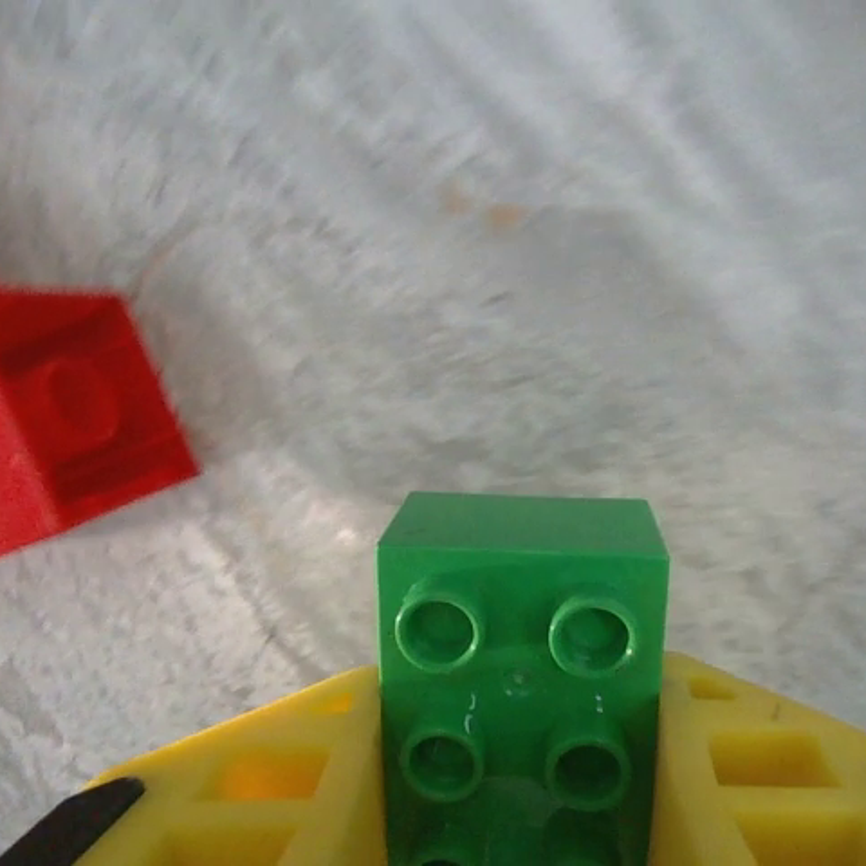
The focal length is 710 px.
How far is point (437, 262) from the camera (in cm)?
10.4
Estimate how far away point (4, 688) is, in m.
0.12
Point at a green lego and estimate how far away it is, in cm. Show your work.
Pixel: (525, 603)
Edge pixels: (381, 679), (661, 679)
Apparent span = 661 − 381 = 280 px
Physical span ≈ 3.1 cm
Distance = focal length × physical span ÷ apparent span = 710 × 3.1 ÷ 280 = 7.9 cm
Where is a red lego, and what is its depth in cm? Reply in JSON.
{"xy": [53, 432], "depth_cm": 8.7}
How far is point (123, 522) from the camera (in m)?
0.12
